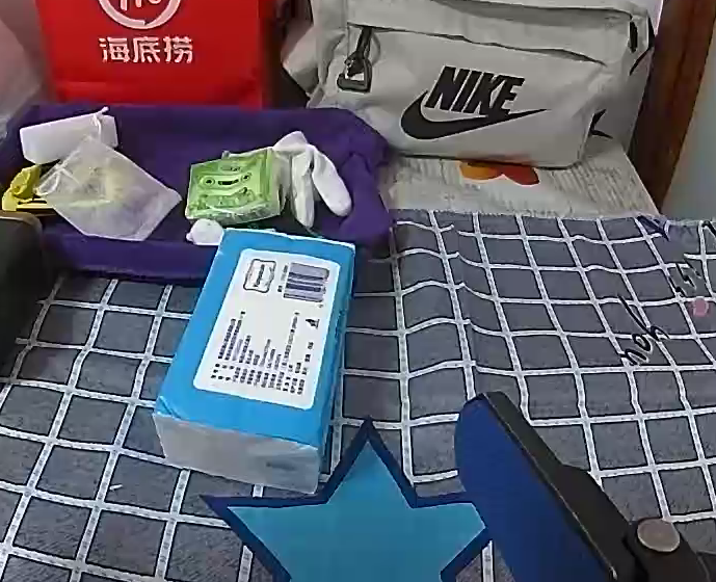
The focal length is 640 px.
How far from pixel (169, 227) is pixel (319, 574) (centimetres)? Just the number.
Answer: 30.1
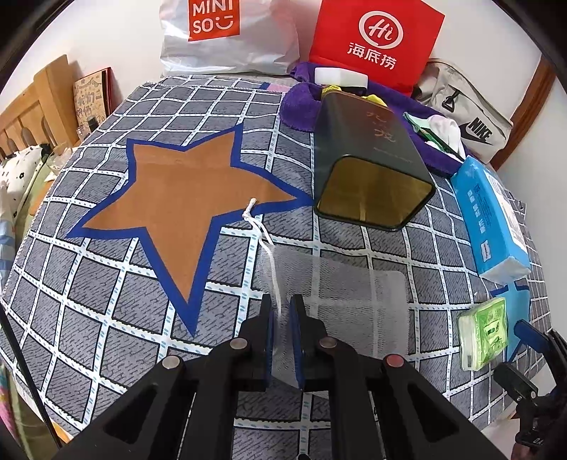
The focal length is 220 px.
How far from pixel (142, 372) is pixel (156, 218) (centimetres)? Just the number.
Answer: 10.4
